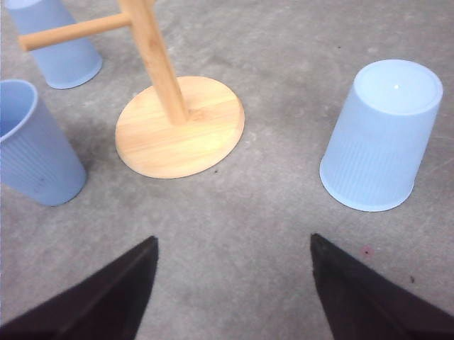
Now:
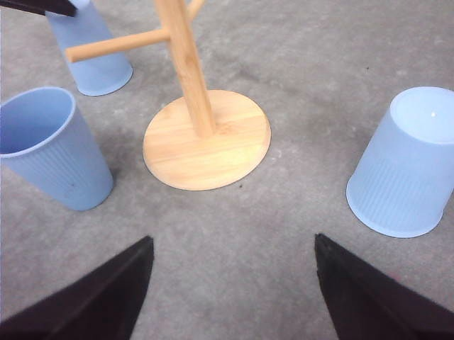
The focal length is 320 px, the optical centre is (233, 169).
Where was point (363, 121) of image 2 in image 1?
[335, 100]
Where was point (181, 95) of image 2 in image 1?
[152, 83]
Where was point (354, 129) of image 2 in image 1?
[326, 108]
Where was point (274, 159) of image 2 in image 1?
[248, 143]
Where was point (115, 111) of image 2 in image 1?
[86, 103]
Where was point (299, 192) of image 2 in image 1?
[274, 173]
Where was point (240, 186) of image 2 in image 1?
[216, 171]
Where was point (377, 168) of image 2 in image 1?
[346, 144]
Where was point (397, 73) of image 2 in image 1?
[369, 50]
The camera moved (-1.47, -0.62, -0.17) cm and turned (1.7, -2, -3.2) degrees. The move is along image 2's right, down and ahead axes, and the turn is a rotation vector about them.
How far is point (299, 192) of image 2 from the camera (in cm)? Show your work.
Same point in image 1: (274, 173)
Lens distortion: small
Corrected for the turn = (274, 173) rotated by (-1.7, 2, 3.2) degrees = (285, 185)
Disparity in x = 285 − 299 = -14 px
Pixels from centre = 285 − 233 = 52 px
Depth = (focal length × move right − pixels from centre × move ahead) / disparity = (320 × (-1.47) − 52 × (-0.17)) / (-14) = (-470.4 − (-8.84)) / (-14) = -461.56 / (-14) = 33.0 cm
